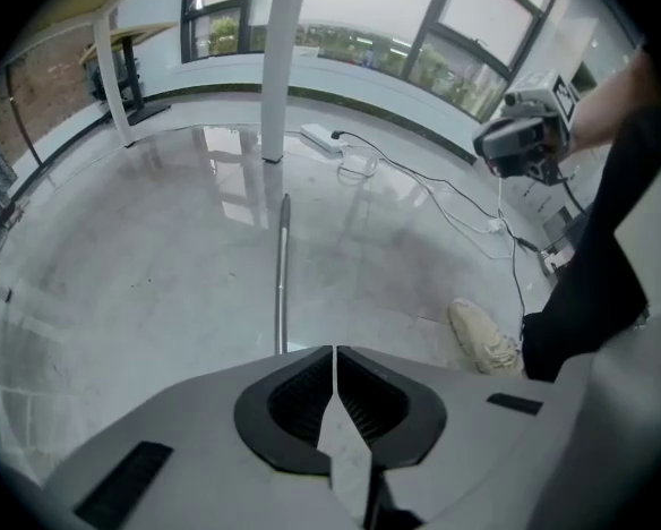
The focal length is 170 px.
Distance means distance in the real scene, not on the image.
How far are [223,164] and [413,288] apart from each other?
2.052ft

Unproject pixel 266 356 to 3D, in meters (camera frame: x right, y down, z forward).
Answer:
(-0.094, 0.134, 0.224)

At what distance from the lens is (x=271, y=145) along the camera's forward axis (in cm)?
43.5

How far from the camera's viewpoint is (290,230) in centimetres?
35.1

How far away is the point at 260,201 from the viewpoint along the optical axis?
1.239ft

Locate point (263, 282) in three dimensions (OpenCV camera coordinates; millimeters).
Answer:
(-116, 30, 280)

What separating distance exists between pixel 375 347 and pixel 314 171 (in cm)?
49.9

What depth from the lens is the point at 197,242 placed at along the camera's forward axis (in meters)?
0.286

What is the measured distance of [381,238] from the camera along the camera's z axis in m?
0.399

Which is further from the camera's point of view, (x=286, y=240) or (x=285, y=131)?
(x=285, y=131)

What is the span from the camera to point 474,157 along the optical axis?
1.183 meters

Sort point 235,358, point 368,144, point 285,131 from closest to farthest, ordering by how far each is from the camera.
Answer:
point 235,358 < point 285,131 < point 368,144

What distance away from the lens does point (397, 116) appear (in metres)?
1.140

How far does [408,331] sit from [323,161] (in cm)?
56.7

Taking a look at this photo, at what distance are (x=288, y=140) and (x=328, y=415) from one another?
2.703ft

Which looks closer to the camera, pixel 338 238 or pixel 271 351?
pixel 271 351

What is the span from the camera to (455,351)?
287 mm

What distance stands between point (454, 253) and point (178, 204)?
75.6 cm

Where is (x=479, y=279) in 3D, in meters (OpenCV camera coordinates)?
(0.445, 0.041, 0.413)

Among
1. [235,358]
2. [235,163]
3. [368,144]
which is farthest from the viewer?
[368,144]

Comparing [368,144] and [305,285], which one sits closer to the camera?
[305,285]

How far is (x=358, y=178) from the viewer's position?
0.520 m

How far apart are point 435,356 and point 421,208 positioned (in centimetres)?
44.5
